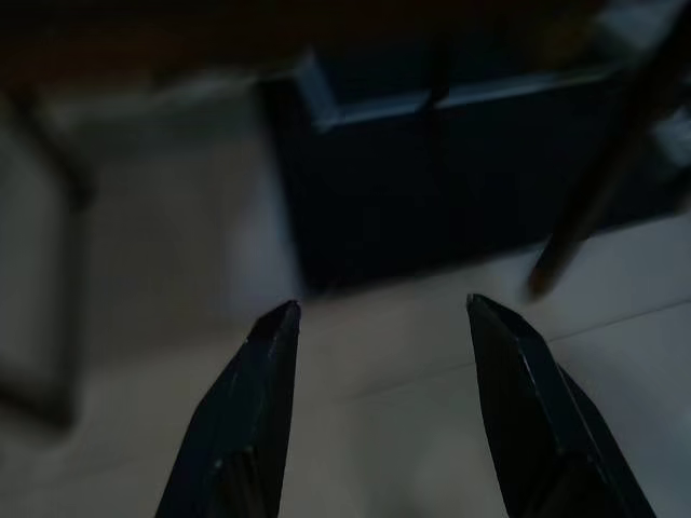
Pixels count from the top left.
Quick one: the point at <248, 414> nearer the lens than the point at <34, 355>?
yes
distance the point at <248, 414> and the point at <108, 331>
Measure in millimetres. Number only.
902
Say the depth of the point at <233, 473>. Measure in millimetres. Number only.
65
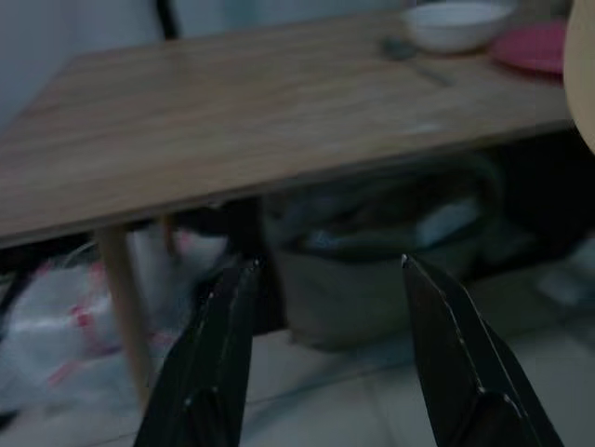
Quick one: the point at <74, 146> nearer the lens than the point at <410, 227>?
yes
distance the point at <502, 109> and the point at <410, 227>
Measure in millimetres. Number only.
278
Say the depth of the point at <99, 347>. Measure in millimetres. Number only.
786
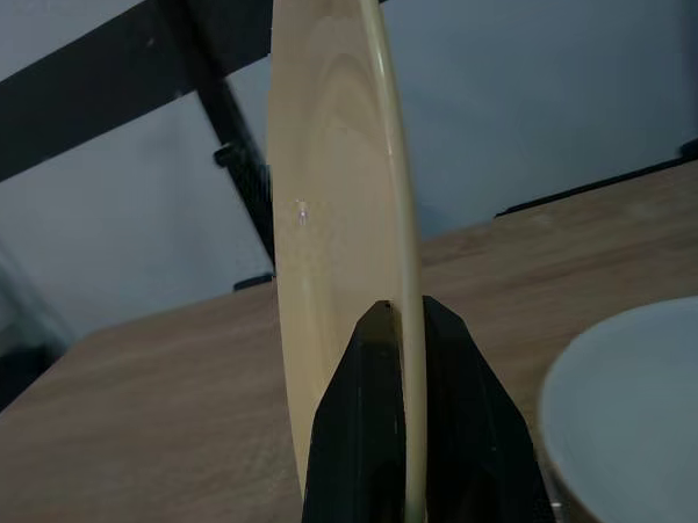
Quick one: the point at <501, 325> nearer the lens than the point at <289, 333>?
no
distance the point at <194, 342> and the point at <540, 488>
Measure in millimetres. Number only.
505
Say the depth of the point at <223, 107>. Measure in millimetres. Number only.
852
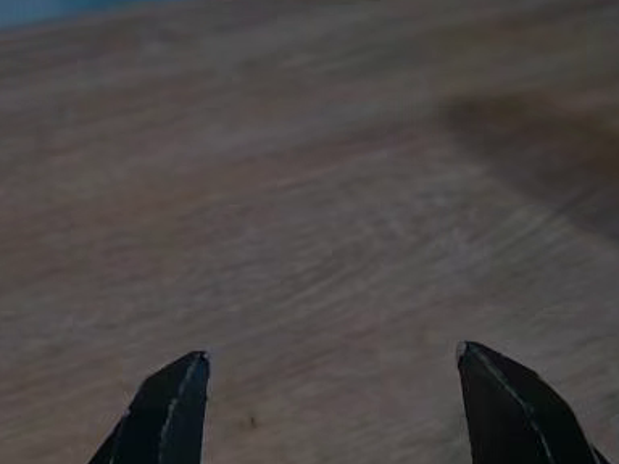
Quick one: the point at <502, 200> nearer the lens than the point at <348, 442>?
no
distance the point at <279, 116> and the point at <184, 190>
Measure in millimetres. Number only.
72
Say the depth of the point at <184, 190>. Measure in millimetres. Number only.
284
